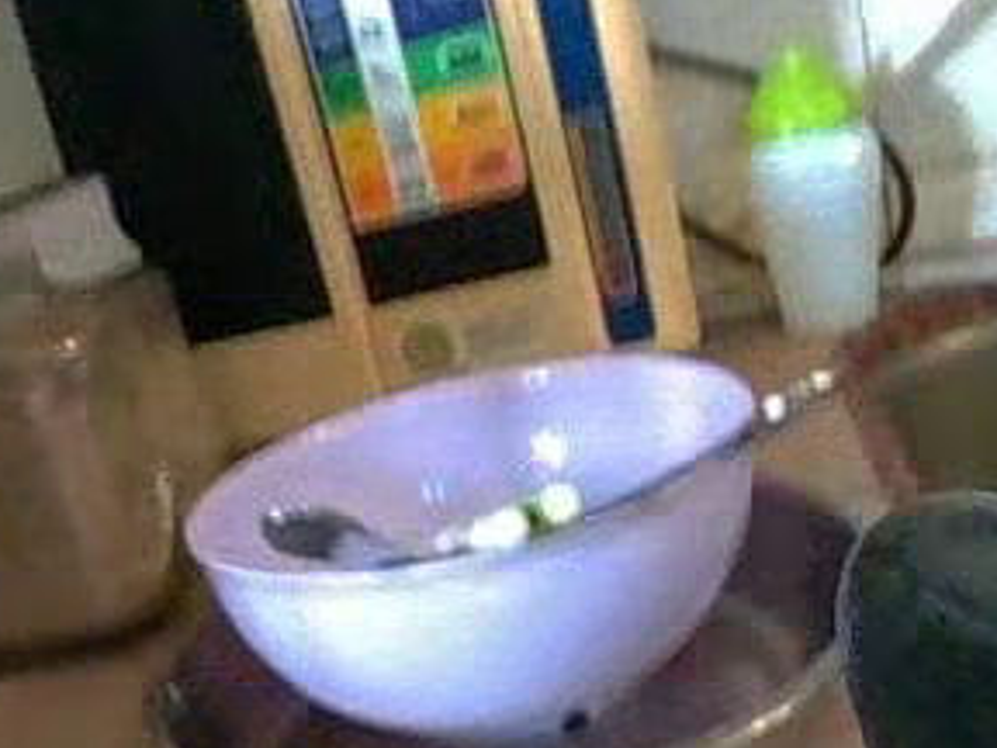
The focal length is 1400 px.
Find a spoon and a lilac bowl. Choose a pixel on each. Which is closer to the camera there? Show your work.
Spoon: at (334, 535), depth ≈ 40.1 cm
Lilac bowl: at (489, 645), depth ≈ 30.3 cm
Compare the depths: 30.3 < 40.1
Closer: lilac bowl
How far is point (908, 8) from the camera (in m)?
0.614
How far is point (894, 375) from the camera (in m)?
0.548
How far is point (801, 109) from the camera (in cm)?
54.4
